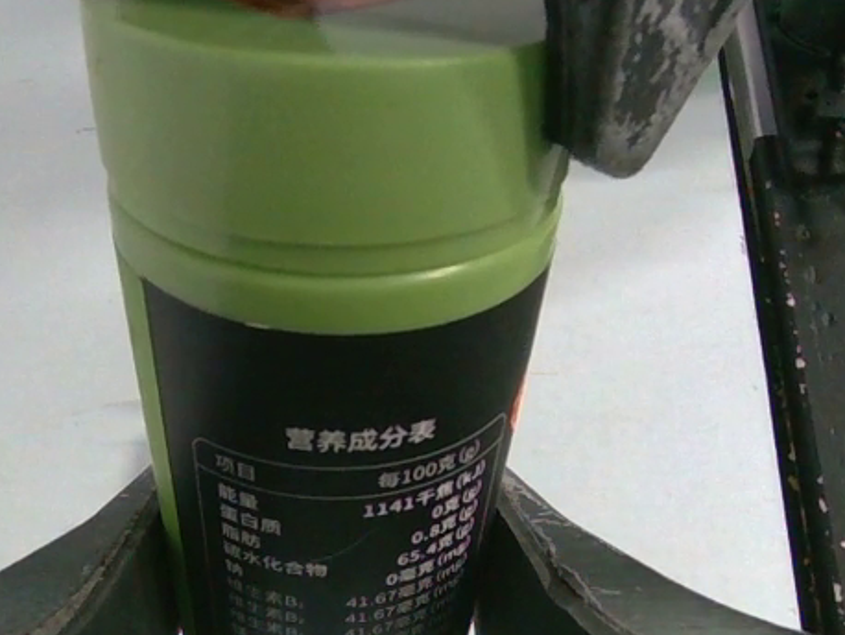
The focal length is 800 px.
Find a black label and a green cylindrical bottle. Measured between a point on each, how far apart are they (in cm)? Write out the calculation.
Black label: pixel (336, 431), depth ~ 8.2 cm
Green cylindrical bottle: pixel (336, 170), depth ~ 6.5 cm
Offset across the image ~ 2.2 cm
Depth offset = 8.2 - 6.5 = 1.7 cm
Straight-line distance = sqrt(offset across the image**2 + depth offset**2) = sqrt(2.2**2 + 1.7**2) = 2.8 cm
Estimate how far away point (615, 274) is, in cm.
40.5
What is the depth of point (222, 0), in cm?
7.0
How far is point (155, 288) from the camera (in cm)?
7.8
